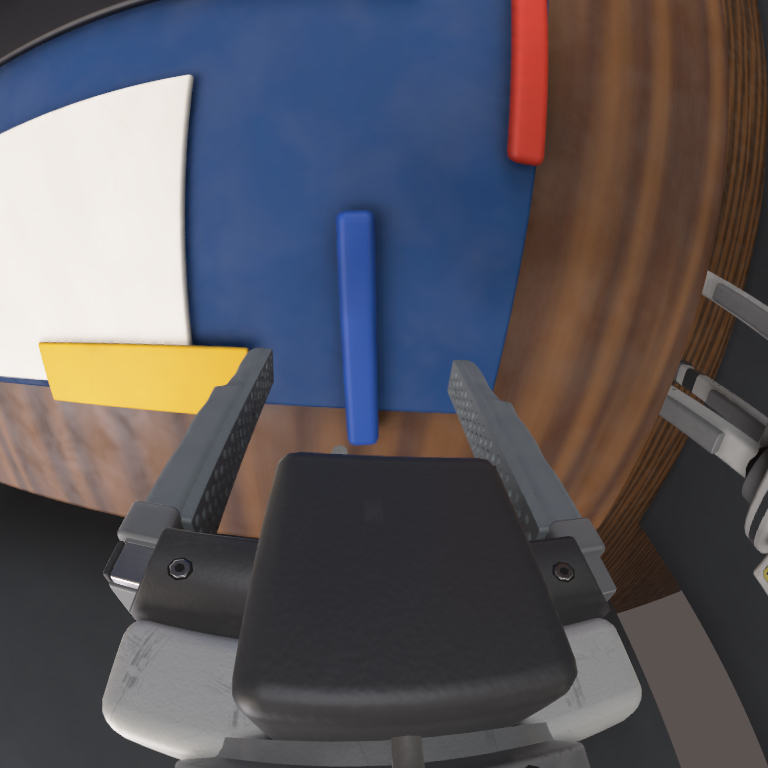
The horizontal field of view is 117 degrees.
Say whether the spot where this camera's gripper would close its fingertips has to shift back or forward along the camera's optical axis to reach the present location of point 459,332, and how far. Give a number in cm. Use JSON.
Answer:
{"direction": "forward", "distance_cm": 5.8}

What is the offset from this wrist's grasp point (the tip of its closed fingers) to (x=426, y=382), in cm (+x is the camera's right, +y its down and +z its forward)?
(3.7, 0.5, 7.2)

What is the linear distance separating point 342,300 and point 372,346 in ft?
0.106

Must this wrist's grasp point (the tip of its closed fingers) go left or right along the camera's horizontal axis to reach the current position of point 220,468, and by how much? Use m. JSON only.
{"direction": "left", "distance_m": 0.035}

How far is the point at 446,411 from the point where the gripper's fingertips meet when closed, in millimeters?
102

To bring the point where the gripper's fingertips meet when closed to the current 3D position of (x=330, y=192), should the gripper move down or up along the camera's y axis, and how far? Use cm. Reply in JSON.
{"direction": "up", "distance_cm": 9.7}

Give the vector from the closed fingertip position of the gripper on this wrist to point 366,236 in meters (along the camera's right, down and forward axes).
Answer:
(0.000, -0.071, 0.017)

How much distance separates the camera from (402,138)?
0.171 meters

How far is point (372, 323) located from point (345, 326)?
0.050 ft

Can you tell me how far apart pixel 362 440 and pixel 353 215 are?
14.1cm

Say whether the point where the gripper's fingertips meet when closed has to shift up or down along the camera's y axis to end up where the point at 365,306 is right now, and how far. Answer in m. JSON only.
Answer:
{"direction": "up", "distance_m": 0.037}

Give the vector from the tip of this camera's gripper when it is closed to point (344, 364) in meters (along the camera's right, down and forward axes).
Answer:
(-0.014, -0.005, 0.053)

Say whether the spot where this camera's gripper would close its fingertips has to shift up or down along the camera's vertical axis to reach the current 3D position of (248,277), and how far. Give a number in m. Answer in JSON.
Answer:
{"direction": "up", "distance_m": 0.055}

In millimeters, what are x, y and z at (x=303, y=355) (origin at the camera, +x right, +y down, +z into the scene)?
(-50, -18, 227)

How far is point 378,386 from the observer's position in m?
0.240

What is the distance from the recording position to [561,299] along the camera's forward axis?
0.227 m

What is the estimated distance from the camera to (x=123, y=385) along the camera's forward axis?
0.709 ft

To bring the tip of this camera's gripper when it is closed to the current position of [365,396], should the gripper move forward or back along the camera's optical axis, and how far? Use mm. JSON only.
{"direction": "forward", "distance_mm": 62}

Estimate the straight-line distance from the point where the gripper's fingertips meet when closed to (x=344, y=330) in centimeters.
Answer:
5.0

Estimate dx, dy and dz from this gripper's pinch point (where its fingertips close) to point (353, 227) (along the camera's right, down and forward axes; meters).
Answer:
(-0.006, -0.075, 0.014)
